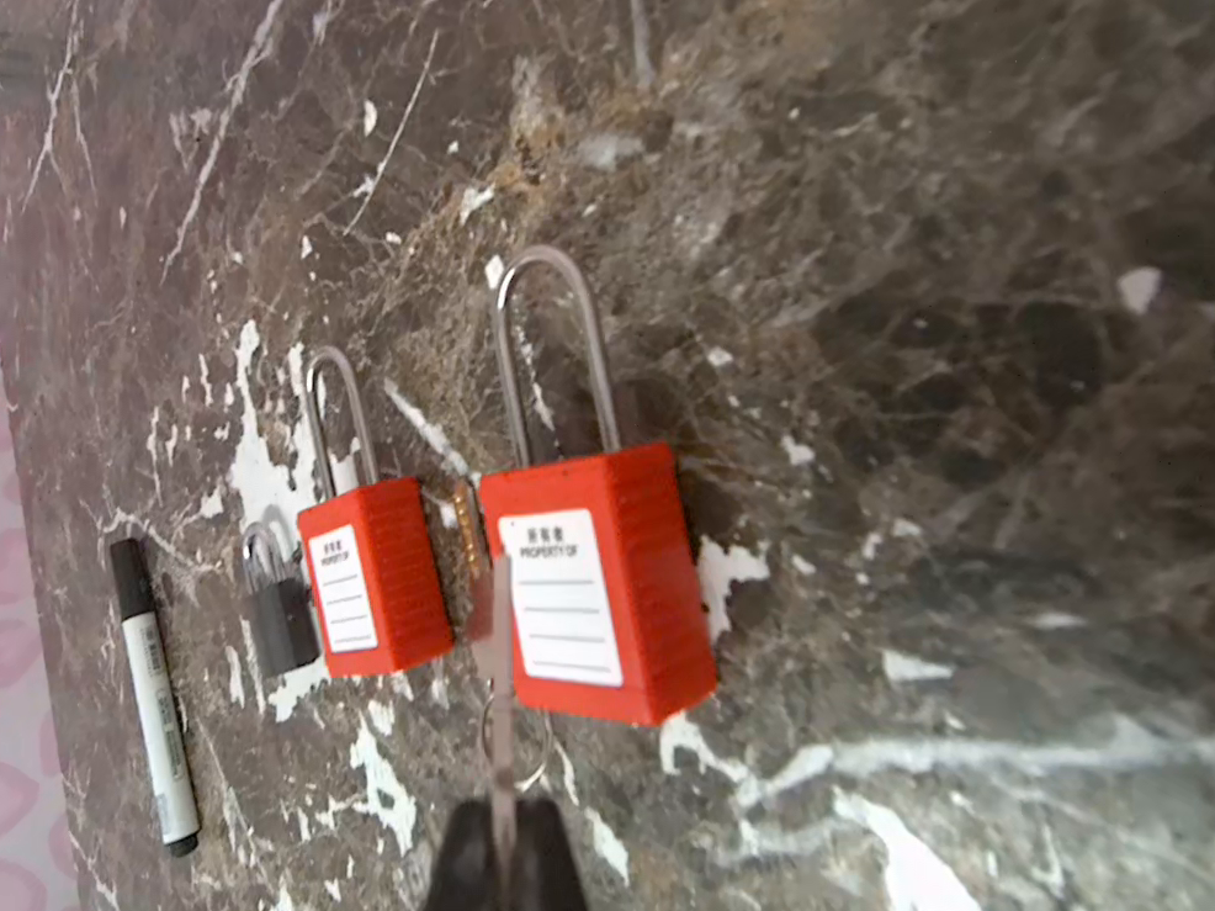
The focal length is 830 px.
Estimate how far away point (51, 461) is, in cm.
57.5
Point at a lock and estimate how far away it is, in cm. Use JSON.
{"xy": [615, 657], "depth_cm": 14.9}
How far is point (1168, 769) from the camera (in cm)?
10.5
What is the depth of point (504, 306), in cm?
17.8
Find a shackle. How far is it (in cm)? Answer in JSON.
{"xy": [541, 252], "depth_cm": 16.7}
